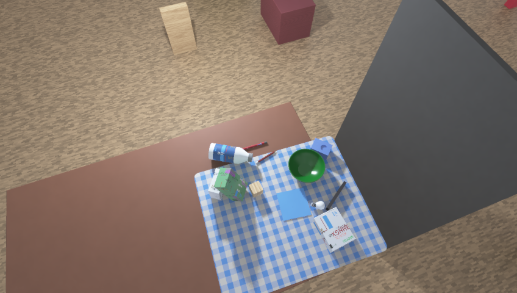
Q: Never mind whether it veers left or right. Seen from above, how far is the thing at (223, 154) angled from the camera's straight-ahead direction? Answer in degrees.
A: 82
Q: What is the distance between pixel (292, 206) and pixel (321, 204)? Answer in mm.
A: 95
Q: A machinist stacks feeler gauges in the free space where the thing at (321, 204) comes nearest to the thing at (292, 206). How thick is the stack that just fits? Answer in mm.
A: 8
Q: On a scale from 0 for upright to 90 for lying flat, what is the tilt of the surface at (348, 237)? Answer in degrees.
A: 90
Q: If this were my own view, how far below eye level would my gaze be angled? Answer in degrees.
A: 62
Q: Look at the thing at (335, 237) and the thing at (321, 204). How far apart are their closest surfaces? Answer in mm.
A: 16
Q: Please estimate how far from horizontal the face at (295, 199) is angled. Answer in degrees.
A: 0
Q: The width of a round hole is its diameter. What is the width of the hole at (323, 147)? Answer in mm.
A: 23
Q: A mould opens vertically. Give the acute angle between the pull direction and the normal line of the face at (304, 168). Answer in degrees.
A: 0
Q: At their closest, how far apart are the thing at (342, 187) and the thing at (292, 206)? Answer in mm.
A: 50
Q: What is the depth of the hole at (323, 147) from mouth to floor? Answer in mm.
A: 5
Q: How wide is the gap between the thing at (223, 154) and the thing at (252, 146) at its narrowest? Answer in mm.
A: 10
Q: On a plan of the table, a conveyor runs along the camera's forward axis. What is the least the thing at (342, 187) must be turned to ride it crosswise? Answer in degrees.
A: 53
